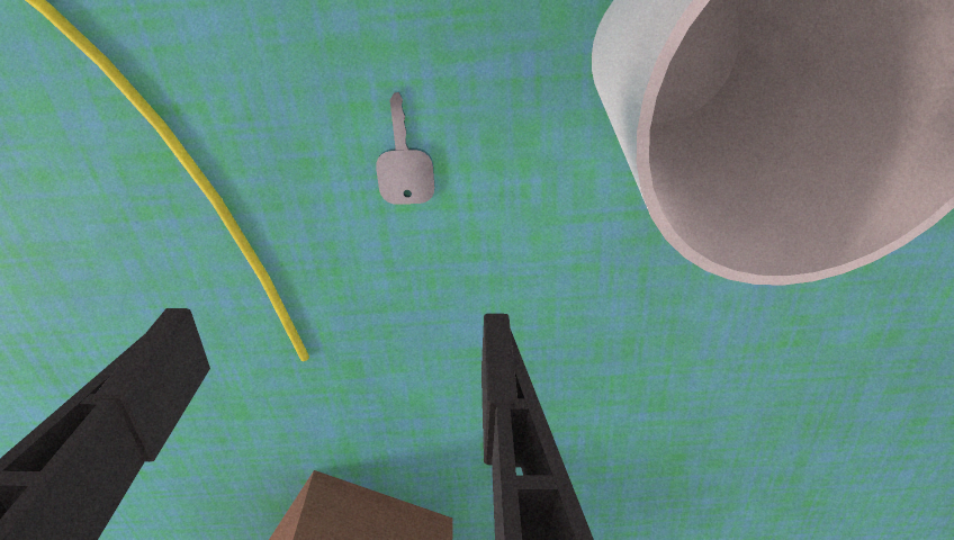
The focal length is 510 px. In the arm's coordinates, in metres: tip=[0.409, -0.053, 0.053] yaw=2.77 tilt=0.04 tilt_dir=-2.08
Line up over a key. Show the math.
Key: at (404, 164)
Going straight down, the gripper lands at: (402, 161)
Error right in the picture ≈ 0.002 m
Error up in the picture ≈ -0.002 m
Picture right, in the arm's axes = (cos(yaw), sin(yaw)) = (cos(2.77), sin(2.77)) = (-0.932, 0.363)
Picture up, in the arm's axes = (-sin(yaw), cos(yaw)) = (-0.363, -0.932)
Move = error right * picture right + error up * picture up = 0.002 * (-0.932, 0.363) + (-0.002) * (-0.363, -0.932) = (-0.001, 0.003) m
Goal = tip + move = (0.409, -0.053) + (-0.001, 0.003) = (0.408, -0.050) m
Distance to move = sqrt((-0.001)^2 + 0.003^2) = 0.003 m
Already lined up (within 0.02 m)? 0.003 < 0.02, so yes
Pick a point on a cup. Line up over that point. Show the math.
Cup: at (783, 127)
Going straight down, the gripper lands at: (402, 161)
Error right in the picture ≈ 0.143 m
Error up in the picture ≈ 0.031 m
Picture right, in the arm's axes = (cos(yaw), sin(yaw)) = (cos(2.77), sin(2.77)) = (-0.932, 0.363)
Picture up, in the arm's axes = (-sin(yaw), cos(yaw)) = (-0.363, -0.932)
Move = error right * picture right + error up * picture up = 0.143 * (-0.932, 0.363) + 0.031 * (-0.363, -0.932) = (-0.145, 0.023) m
Goal = tip + move = (0.409, -0.053) + (-0.145, 0.023) = (0.264, -0.030) m
Distance to move = sqrt((-0.145)^2 + 0.023^2) = 0.147 m
Already lined up (within 0.02 m)? 0.147 >= 0.02, so no
